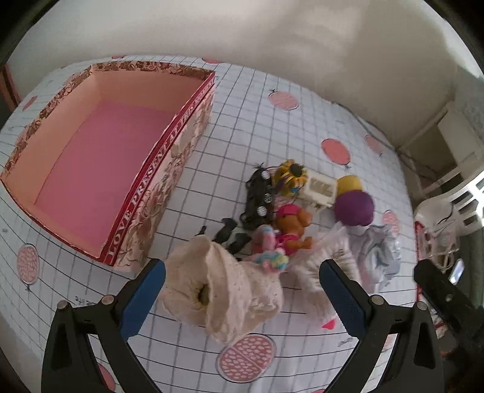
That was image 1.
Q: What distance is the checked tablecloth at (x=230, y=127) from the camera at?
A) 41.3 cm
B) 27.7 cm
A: B
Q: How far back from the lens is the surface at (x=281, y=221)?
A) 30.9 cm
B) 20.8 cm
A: B
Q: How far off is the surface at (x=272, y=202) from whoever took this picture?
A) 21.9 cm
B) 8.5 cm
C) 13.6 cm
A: A
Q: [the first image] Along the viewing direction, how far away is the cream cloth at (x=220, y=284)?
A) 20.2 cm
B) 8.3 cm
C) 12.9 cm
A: C
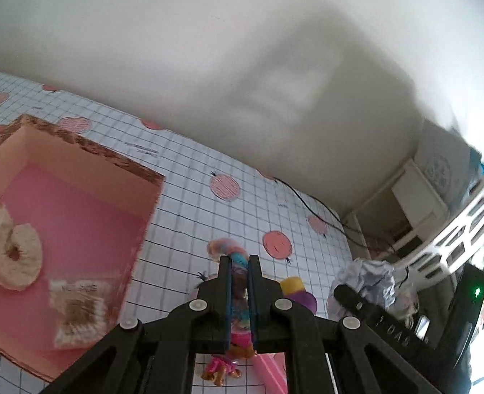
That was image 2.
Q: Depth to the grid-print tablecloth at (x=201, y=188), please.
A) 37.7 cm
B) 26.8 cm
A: A
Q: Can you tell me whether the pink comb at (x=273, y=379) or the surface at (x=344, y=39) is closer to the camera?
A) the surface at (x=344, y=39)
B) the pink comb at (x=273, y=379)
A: B
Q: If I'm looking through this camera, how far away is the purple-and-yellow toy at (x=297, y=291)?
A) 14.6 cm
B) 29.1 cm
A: B
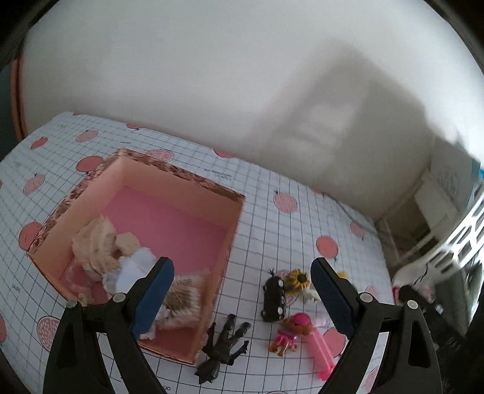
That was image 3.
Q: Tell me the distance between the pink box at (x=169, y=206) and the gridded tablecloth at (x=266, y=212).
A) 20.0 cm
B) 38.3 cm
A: A
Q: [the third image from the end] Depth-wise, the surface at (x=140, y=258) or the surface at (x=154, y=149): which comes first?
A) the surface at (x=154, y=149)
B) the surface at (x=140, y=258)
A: A
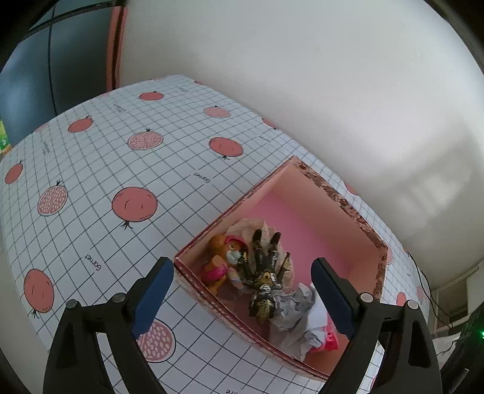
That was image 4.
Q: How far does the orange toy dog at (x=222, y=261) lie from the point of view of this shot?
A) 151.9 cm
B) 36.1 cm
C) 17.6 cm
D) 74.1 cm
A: C
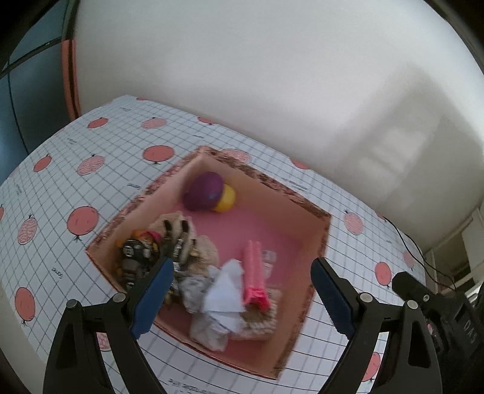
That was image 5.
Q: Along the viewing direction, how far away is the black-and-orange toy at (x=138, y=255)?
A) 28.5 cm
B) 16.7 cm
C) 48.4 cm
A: B
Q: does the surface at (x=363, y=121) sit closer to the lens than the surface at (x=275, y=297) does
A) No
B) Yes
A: A
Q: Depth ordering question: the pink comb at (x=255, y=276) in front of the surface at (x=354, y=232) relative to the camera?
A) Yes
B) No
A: A
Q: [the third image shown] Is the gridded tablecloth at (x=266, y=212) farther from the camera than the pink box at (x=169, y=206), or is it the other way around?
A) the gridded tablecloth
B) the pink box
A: A
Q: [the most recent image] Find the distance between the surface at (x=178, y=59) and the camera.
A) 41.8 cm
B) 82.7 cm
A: A
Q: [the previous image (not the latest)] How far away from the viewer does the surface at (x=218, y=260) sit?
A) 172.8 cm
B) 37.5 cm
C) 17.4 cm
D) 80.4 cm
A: C
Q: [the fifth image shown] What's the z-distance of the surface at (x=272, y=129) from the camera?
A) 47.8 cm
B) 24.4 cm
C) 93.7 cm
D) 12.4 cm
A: A
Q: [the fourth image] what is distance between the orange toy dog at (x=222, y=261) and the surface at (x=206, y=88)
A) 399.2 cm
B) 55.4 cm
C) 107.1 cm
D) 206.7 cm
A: B
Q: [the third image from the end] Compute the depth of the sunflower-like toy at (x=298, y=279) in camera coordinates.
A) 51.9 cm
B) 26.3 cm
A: B
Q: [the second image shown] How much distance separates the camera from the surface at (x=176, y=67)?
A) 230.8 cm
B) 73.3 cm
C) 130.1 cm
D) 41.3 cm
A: D
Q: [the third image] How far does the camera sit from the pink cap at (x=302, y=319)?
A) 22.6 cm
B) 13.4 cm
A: A
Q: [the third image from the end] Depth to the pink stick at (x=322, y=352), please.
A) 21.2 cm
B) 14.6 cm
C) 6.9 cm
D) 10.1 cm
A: A
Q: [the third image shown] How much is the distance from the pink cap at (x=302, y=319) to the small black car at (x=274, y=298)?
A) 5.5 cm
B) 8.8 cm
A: A
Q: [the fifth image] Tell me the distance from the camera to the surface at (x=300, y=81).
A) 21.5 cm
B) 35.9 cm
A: B
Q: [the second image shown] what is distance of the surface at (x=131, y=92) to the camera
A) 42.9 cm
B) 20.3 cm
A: A
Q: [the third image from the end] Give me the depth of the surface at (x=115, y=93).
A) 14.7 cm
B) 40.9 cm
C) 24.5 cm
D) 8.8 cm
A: B
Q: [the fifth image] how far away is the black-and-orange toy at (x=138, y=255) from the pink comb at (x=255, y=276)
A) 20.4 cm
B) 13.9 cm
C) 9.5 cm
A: B
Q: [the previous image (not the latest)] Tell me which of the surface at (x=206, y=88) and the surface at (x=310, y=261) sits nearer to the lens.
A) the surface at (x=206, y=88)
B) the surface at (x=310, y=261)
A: B
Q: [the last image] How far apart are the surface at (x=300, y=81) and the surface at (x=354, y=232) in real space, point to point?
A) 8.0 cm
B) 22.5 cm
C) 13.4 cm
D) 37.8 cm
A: D
